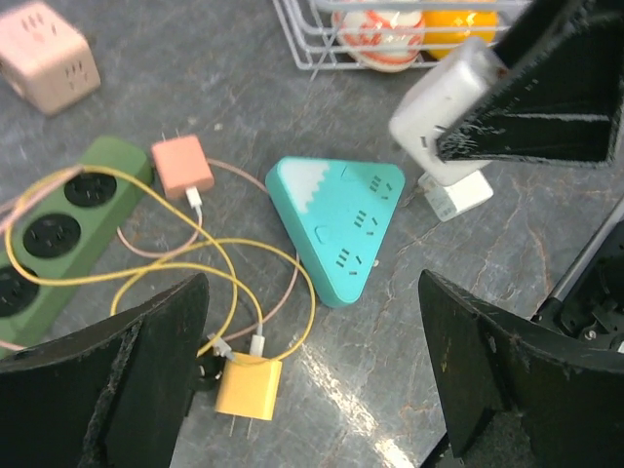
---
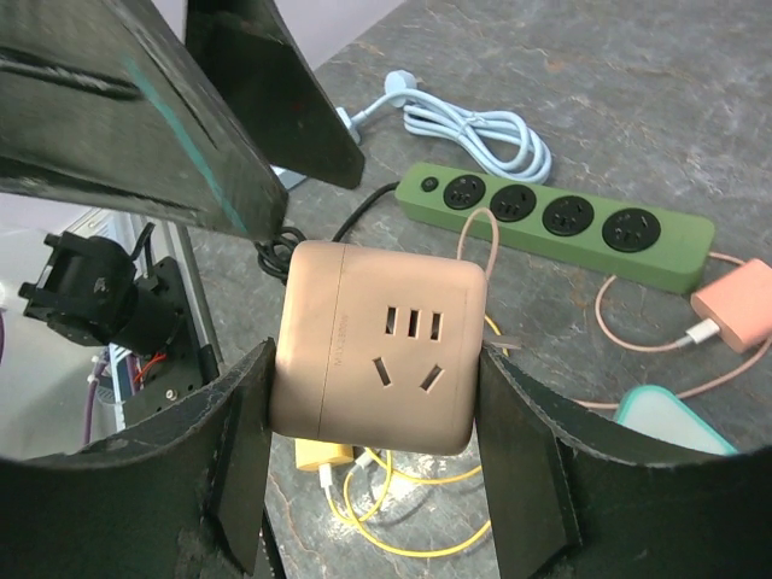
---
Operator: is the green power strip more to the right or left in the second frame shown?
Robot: Right.
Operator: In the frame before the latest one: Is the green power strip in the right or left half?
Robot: Left.
